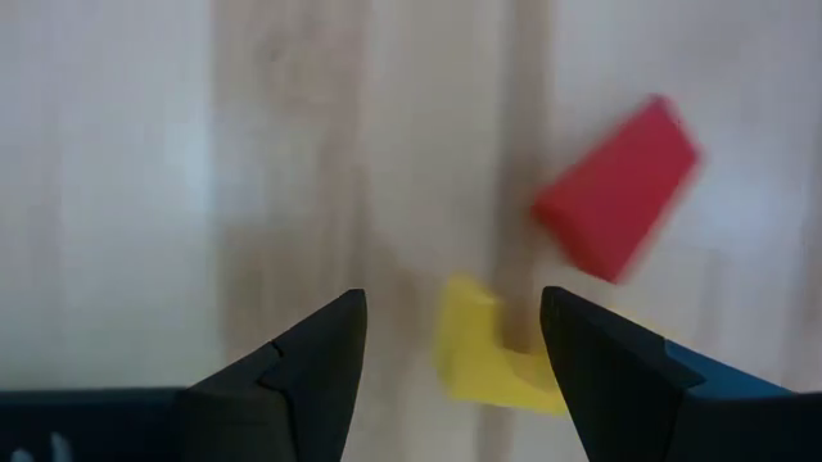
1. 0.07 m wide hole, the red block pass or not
Yes.
